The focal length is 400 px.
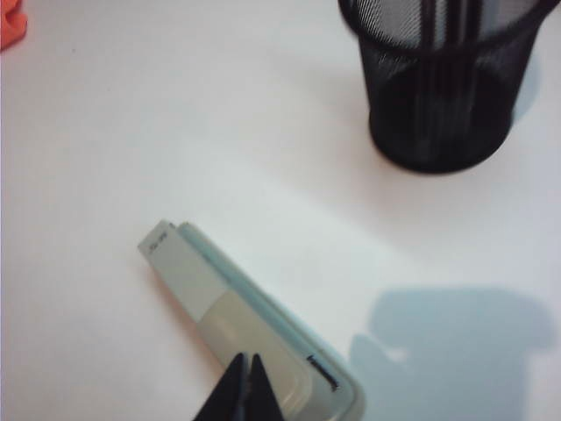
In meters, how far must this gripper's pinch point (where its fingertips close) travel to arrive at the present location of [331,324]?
0.13

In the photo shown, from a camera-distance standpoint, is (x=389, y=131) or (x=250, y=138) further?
(x=250, y=138)

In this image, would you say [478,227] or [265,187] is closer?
[478,227]

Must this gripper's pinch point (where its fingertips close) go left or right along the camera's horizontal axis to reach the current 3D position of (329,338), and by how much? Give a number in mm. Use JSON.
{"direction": "right", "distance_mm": 32}

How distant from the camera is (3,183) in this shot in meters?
0.35

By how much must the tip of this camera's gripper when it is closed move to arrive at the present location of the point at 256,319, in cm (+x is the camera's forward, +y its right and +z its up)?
(8.0, -0.4, -1.1)

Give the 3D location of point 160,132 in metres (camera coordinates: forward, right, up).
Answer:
(0.315, -0.098, 0.060)

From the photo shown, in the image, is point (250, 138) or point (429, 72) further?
point (250, 138)

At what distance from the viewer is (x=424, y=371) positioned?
0.20m

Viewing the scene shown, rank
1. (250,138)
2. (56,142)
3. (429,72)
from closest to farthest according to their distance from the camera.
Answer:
1. (429,72)
2. (250,138)
3. (56,142)

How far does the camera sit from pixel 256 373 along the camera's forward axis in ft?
0.29

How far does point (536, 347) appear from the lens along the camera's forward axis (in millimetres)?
185

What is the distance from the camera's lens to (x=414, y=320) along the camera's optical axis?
8.07 inches

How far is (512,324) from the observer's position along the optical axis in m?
0.19

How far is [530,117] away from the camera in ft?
0.73

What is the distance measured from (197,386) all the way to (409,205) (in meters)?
0.16

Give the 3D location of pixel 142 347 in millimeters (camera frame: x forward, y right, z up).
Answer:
(248, -89, -86)

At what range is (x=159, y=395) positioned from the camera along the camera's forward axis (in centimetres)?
23.3

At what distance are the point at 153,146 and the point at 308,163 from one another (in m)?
0.13

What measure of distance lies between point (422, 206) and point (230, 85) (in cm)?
17.3

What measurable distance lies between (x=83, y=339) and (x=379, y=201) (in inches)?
8.30

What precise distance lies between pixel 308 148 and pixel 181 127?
0.11 meters

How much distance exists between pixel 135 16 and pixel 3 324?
11.55 inches

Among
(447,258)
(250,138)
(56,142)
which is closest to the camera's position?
(447,258)

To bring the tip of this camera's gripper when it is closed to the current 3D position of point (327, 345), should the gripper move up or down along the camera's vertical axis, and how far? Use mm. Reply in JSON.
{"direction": "down", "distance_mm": 36}

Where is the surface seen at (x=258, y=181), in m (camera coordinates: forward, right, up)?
(0.267, -0.018, 0.018)

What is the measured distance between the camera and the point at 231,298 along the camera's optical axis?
18.7cm
